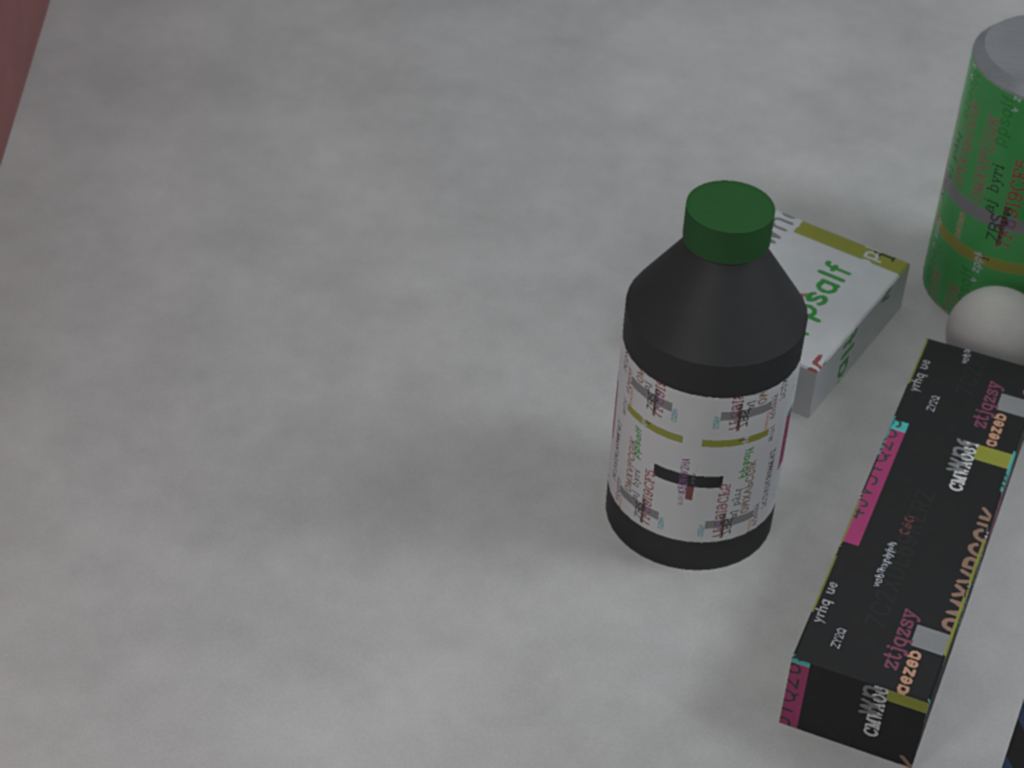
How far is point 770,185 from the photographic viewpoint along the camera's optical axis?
0.924 m

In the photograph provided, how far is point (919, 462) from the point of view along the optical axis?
2.406 ft

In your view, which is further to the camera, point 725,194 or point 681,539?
point 681,539

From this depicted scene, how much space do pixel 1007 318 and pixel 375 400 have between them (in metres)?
0.255

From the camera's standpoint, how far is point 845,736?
2.209 ft

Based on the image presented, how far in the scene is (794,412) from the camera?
80.4 centimetres

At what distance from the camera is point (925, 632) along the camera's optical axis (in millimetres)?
670

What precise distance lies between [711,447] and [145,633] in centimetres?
21.0

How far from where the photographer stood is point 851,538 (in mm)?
702

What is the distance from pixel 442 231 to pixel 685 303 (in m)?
0.236

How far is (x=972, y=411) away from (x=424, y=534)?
21.3 centimetres

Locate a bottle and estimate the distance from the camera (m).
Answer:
(706, 387), 0.678 m

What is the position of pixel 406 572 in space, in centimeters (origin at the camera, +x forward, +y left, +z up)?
(73.0, 3.9, -6.9)

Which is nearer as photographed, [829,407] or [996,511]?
[996,511]

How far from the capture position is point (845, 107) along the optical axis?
0.976 metres

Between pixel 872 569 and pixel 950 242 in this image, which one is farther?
pixel 950 242

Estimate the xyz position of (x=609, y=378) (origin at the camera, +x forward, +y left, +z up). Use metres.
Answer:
(0.816, -0.040, 0.002)

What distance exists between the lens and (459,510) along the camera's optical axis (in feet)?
2.477
